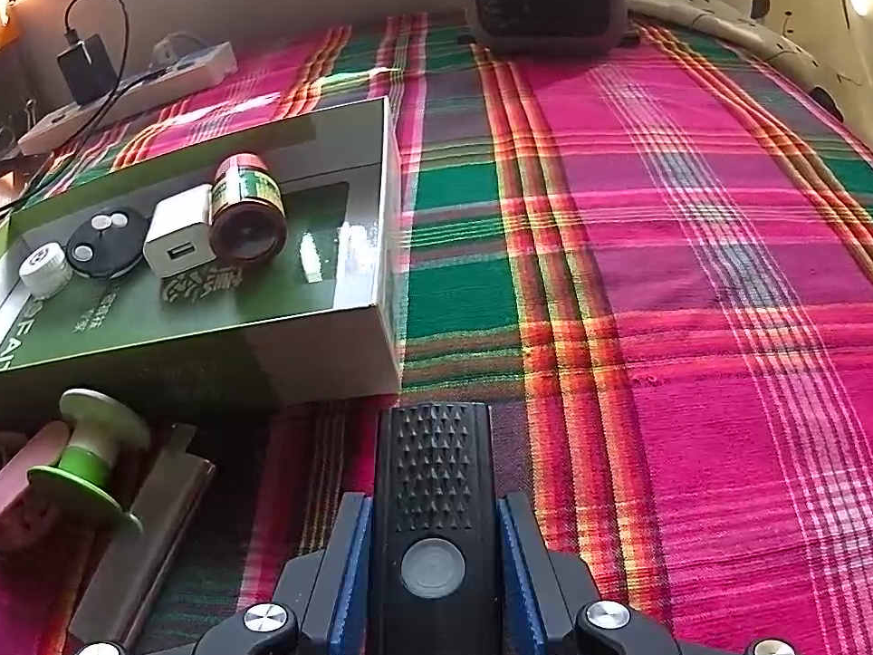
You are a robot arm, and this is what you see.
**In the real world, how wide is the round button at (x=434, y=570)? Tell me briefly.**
Around 1.2 centimeters, I'd say.

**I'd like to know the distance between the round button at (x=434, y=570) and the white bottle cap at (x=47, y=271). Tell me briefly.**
Straight line: 25.0 centimeters.

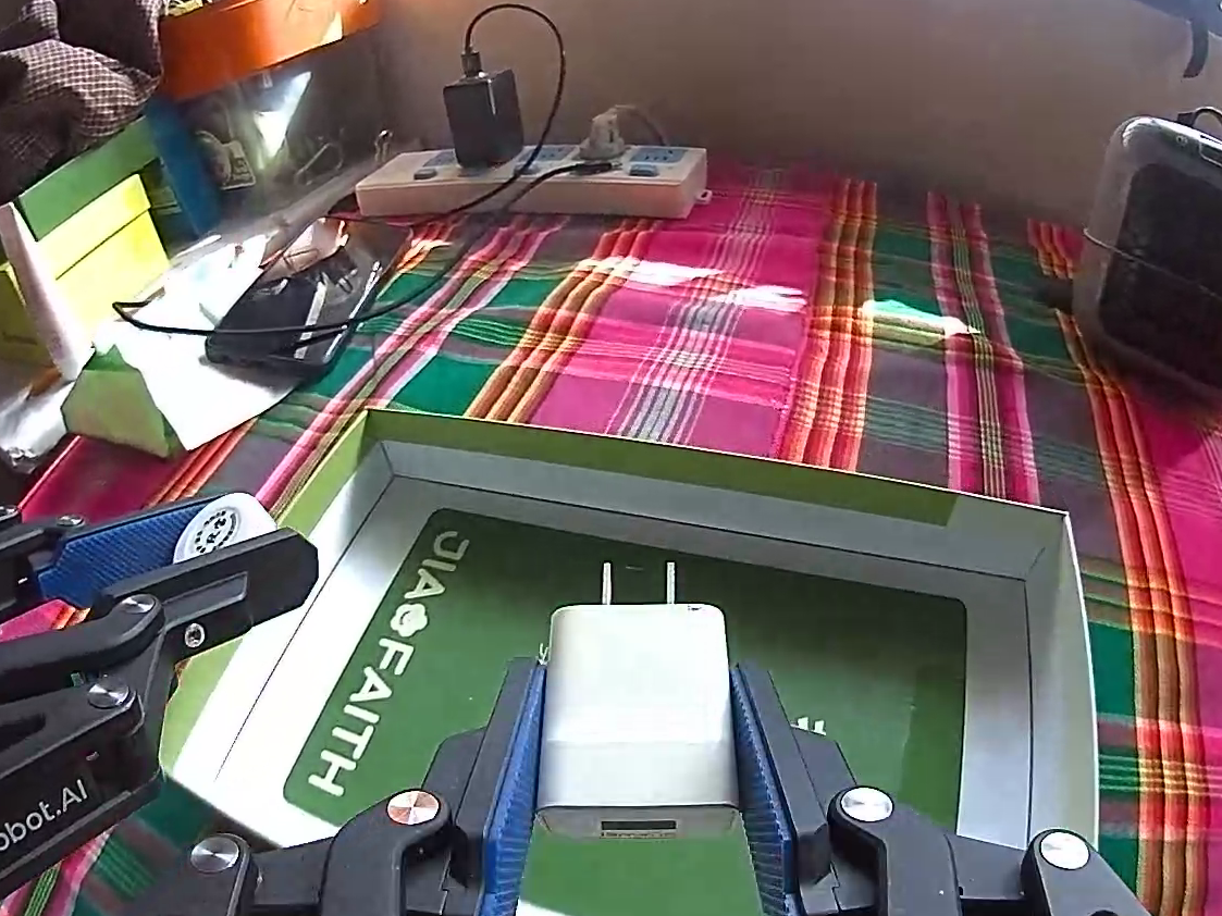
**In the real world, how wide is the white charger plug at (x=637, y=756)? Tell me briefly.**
Around 3.0 centimeters, I'd say.

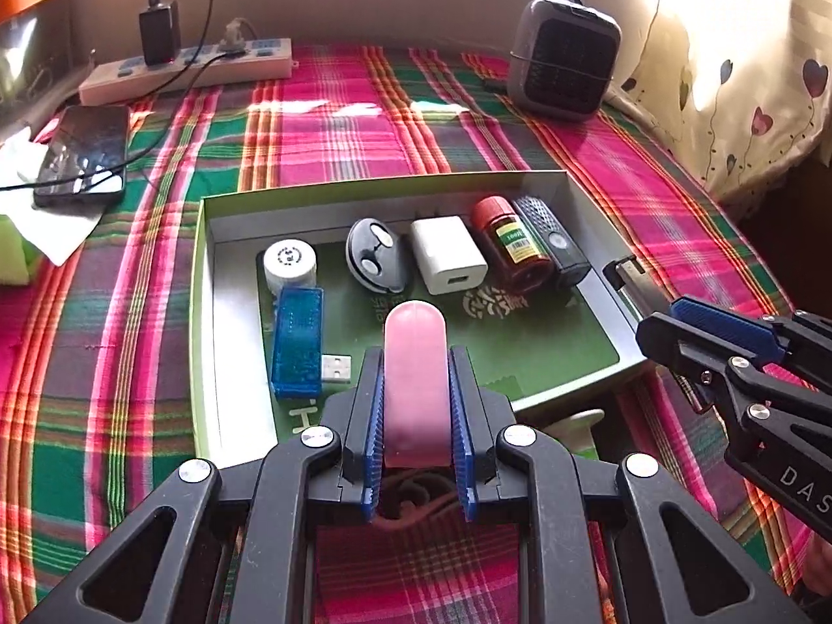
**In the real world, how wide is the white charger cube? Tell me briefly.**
Around 3.4 centimeters, I'd say.

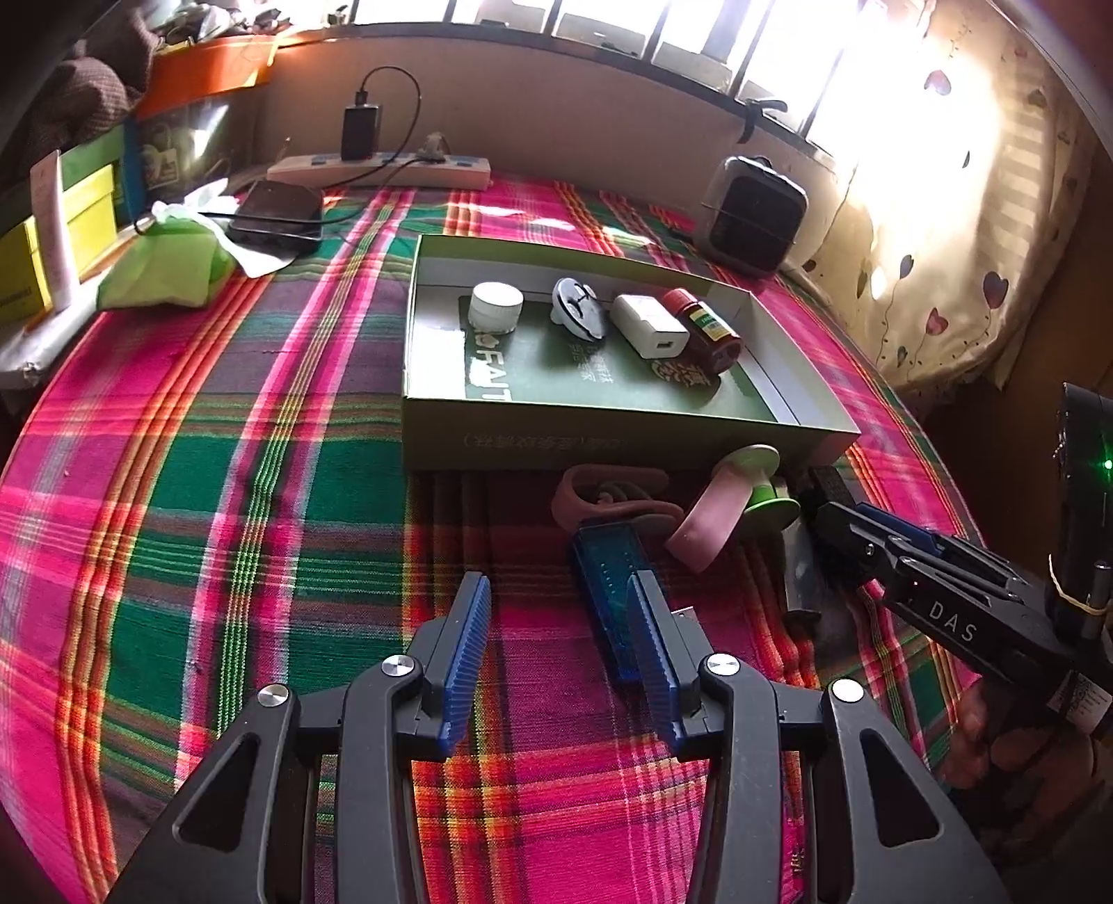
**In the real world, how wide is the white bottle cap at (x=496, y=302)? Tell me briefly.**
Around 2.6 centimeters, I'd say.

